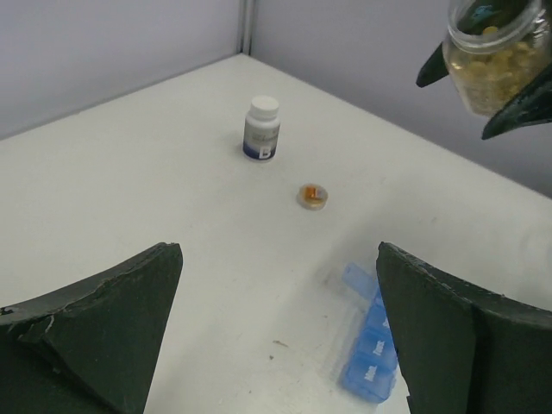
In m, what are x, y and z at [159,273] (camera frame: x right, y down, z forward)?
(-0.043, 0.024, 0.126)

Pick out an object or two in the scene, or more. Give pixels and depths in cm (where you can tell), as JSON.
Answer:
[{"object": "dark band", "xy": [257, 153]}, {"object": "containers", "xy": [371, 349], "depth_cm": 31.1}]

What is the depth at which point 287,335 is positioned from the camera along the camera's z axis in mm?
333

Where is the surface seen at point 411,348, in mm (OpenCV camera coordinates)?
(44, 45, 109)

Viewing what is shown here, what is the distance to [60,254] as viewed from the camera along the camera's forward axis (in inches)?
14.06

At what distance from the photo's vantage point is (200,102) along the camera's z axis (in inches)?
23.72

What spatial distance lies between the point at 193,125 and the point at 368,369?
0.436 m

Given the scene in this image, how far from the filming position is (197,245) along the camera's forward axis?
1.283 feet

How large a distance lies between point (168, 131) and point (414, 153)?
41.6 cm

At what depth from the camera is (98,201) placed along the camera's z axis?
1.360ft

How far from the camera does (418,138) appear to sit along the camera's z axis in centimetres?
62.8

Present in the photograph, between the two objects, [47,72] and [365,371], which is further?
[47,72]

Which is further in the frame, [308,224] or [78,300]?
[308,224]

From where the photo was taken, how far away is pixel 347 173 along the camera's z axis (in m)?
0.523

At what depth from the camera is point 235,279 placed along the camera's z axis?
1.206 ft

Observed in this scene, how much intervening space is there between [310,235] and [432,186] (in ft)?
0.786

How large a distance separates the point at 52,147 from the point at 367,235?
0.449 meters

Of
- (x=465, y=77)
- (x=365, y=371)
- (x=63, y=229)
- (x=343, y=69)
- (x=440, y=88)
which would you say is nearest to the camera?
(x=465, y=77)
